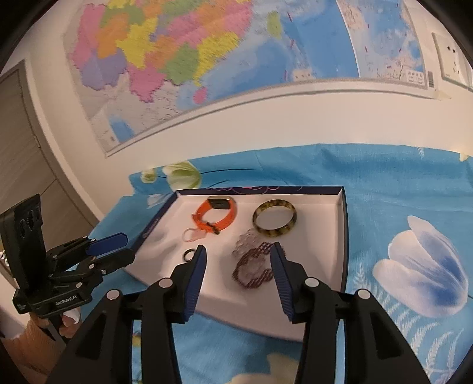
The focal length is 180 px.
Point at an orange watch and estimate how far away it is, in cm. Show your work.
Location: (214, 201)
Edge pixels: (190, 241), (231, 197)
Apparent size = sqrt((231 - 190)^2 + (241 - 197)^2) = 60 px
Physical size: about 9.2 cm
Depth = focal length * physical size / apparent size = 180 * 9.2 / 60 = 27.6 cm
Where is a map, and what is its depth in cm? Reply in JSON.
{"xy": [147, 61], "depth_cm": 25.8}
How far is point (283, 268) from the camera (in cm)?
9.1
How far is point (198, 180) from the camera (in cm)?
41.3
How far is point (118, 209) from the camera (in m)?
0.46
